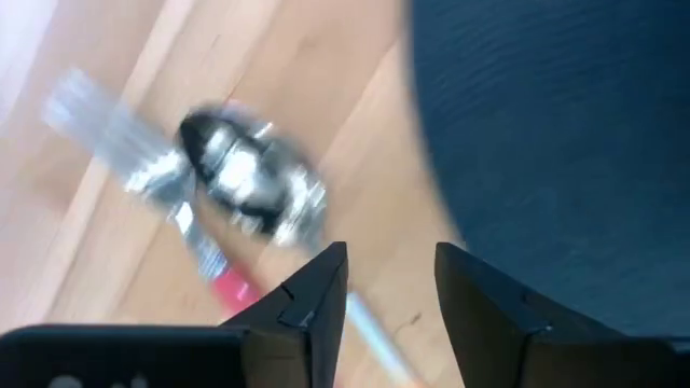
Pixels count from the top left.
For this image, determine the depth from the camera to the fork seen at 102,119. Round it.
approximately 16 cm
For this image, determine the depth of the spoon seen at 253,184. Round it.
approximately 15 cm
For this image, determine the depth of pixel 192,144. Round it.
approximately 15 cm
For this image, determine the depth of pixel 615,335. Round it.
approximately 6 cm
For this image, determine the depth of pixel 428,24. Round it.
approximately 13 cm
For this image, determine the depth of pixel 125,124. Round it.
approximately 16 cm
